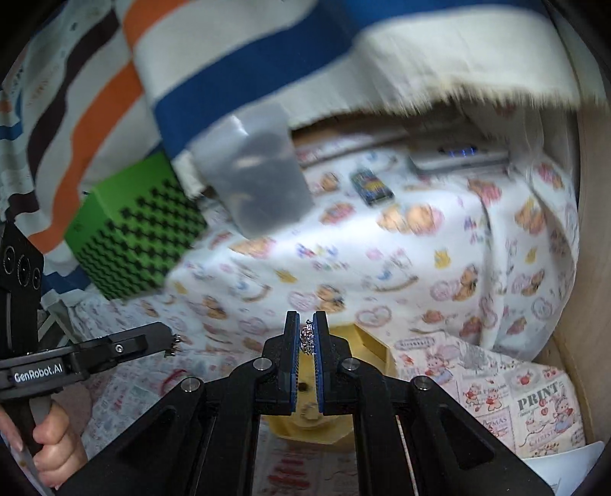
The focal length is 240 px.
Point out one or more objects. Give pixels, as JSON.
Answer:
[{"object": "silver chain", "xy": [306, 339]}]

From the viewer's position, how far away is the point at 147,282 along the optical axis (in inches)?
8.42

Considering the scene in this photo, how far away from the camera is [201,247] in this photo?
0.251 m

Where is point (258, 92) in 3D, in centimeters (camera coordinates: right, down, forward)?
(-4.7, -16.4, 18.8)

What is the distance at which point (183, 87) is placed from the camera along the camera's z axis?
0.154 metres

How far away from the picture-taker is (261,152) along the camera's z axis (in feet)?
0.545

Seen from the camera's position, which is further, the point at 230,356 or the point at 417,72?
the point at 230,356

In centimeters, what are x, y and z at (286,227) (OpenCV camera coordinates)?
(-1.6, -2.5, 19.8)

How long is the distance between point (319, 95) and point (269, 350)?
0.221m

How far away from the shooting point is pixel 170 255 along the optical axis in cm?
24.1

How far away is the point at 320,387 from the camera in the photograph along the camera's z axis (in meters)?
0.074

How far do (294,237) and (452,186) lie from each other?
0.130m

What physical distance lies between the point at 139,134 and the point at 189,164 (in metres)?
0.158

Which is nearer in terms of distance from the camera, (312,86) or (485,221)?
(485,221)

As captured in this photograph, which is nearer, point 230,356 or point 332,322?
point 332,322

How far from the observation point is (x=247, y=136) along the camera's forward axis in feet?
0.510

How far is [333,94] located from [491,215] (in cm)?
17.2
